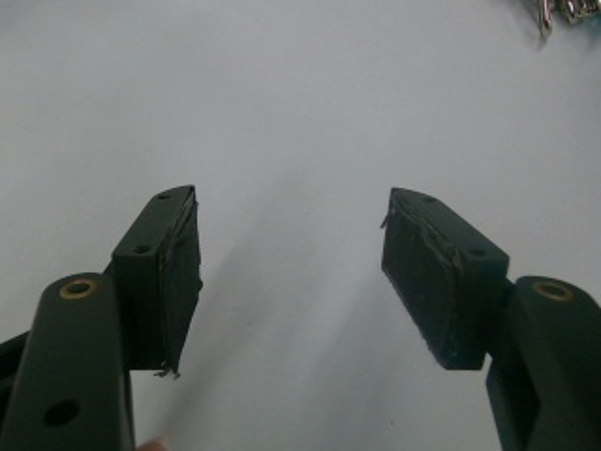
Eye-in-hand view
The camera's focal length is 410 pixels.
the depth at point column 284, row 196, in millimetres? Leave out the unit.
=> 151
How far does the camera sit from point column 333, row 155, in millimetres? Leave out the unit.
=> 159
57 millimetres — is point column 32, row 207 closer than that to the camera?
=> Nope.
